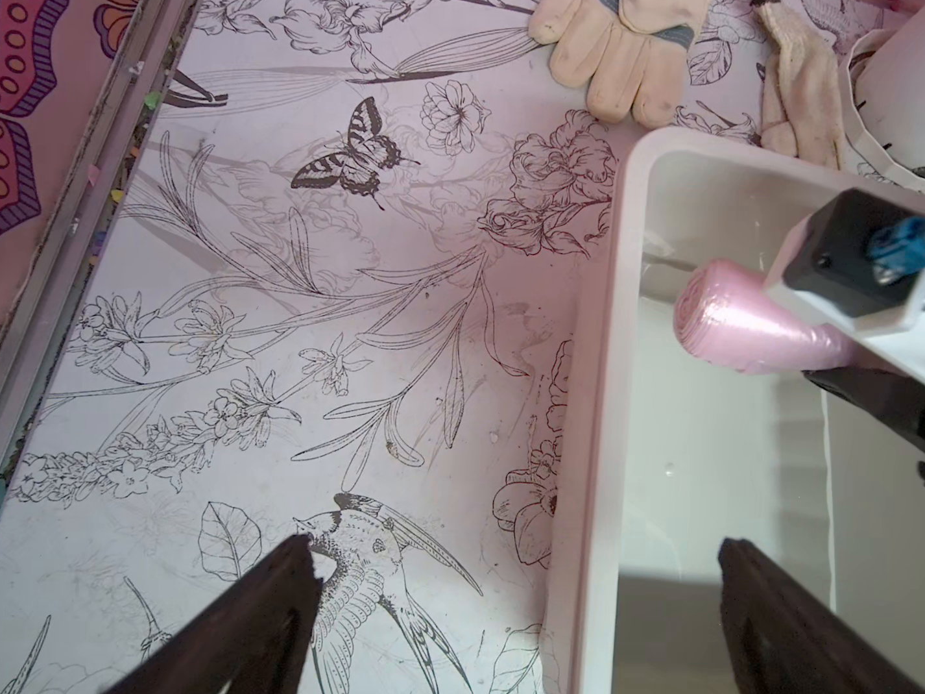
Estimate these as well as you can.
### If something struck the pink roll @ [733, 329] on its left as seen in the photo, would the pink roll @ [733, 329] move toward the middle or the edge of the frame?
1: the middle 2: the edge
2

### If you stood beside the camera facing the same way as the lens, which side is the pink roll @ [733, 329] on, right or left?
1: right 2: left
1

